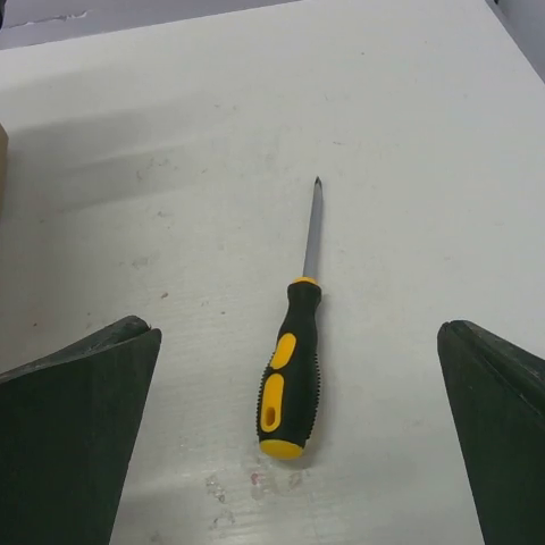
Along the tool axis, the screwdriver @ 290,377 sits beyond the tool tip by 3.3 centimeters.
